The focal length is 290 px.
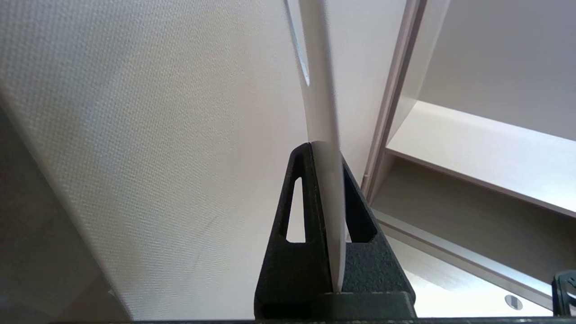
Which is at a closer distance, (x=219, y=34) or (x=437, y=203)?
(x=219, y=34)

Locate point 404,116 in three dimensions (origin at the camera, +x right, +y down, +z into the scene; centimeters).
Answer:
(45.0, -18.7, 113.9)

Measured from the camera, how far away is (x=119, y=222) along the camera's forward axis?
0.20 meters

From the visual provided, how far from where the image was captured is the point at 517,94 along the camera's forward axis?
108.6 cm

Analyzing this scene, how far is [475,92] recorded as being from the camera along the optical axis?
115.7cm

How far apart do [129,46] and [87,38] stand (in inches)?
0.86

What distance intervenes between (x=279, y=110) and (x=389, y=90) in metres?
0.64

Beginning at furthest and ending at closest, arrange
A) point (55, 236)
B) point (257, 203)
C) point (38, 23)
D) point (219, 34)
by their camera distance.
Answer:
point (257, 203) → point (219, 34) → point (55, 236) → point (38, 23)

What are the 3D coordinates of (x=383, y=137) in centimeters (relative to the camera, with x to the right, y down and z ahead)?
(32.4, -9.3, 100.8)

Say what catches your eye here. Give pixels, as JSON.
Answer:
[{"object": "sign", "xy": [320, 89]}]

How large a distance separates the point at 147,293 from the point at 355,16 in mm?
523

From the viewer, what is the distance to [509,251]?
1077mm

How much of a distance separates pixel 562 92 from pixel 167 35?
4.371 ft

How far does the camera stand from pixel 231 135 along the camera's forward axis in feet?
0.91

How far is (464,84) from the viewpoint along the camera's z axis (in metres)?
1.16

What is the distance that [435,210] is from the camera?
1218mm

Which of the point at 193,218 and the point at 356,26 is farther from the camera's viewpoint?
the point at 356,26

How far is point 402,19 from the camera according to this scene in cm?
79.9
